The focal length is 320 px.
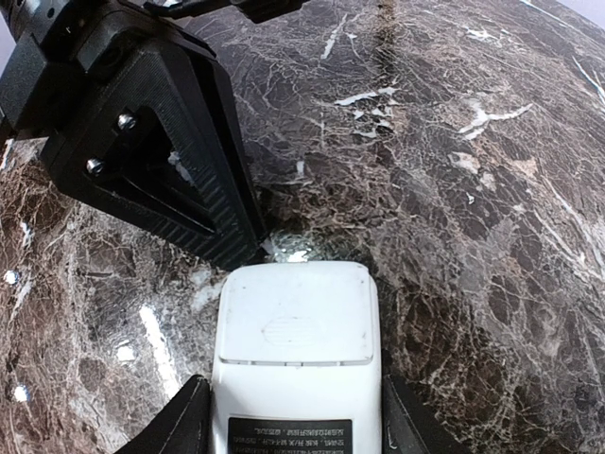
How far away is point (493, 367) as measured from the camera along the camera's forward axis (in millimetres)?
95

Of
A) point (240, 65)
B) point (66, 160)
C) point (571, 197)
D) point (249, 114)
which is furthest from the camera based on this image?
point (240, 65)

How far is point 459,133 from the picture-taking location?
0.500 ft

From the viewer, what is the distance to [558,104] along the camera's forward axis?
157 millimetres

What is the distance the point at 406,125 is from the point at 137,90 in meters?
0.132

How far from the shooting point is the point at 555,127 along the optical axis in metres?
0.147

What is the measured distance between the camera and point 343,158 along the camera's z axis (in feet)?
0.504

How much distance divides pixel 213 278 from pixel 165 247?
1.21 inches

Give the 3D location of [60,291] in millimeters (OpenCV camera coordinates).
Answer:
(-124, 34, 139)

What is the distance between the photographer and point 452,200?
0.437ft

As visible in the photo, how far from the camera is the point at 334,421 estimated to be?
0.267 ft

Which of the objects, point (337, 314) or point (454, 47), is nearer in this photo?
point (337, 314)

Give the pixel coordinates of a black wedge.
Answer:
(171, 161)

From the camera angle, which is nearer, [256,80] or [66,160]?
[66,160]

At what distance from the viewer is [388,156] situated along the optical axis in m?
0.151

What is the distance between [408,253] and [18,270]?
22.1 centimetres

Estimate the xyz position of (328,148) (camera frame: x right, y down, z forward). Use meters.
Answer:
(0.017, -0.040, 0.159)

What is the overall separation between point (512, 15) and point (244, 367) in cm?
37.7
